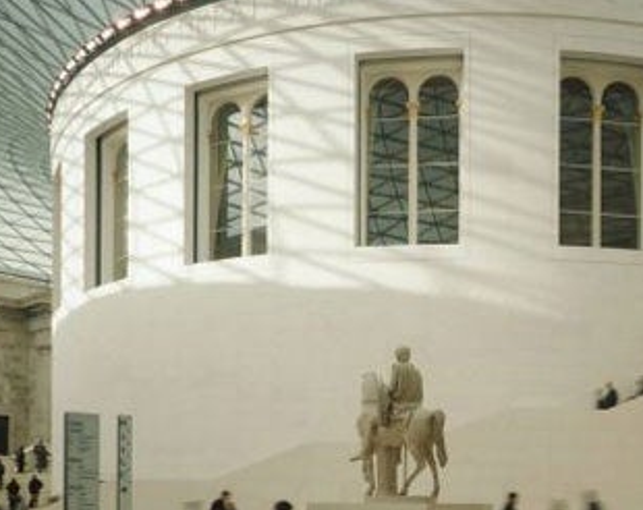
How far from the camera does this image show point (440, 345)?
1366 inches

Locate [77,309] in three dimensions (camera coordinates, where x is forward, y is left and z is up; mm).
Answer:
(44572, 8589, -1898)

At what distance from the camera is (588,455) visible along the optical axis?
29807 millimetres

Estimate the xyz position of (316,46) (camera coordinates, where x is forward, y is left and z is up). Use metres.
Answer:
(36.76, 0.16, 6.31)

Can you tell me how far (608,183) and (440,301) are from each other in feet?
22.2

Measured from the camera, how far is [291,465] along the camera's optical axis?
32.5 meters

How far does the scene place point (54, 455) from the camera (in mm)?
50689

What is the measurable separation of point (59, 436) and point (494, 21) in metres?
22.7

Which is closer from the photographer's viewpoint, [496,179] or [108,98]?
[496,179]

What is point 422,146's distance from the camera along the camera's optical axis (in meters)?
43.6

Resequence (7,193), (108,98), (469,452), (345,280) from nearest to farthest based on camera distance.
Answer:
(469,452)
(345,280)
(108,98)
(7,193)

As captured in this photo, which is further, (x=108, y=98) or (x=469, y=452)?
(x=108, y=98)

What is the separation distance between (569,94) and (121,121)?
53.5ft

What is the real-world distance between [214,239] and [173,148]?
3.33 meters

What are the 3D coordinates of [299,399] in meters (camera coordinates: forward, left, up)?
(36.00, 0.60, -4.15)

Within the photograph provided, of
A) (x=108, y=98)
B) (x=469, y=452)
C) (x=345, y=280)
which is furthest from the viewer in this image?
(x=108, y=98)

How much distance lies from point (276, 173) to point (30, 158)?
38.6 metres

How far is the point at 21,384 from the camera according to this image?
7241cm

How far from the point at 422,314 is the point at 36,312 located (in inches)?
1642

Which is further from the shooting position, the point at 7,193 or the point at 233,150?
the point at 7,193

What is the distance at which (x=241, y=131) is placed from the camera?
39.5 m

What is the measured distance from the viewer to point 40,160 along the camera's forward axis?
7286 centimetres

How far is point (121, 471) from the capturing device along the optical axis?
25606 millimetres
